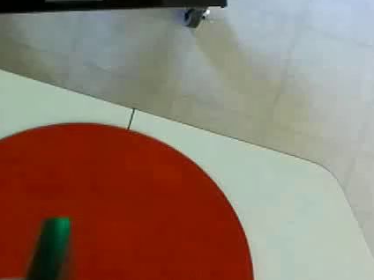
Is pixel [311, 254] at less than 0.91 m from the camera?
yes
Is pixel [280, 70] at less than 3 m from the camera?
yes
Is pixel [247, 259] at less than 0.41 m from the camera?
no
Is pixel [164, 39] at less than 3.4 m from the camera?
yes
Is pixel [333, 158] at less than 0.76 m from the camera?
no
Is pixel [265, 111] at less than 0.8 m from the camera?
no
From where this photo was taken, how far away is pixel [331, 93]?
roughly 1.57 m
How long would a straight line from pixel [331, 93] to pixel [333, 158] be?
roughly 0.16 m
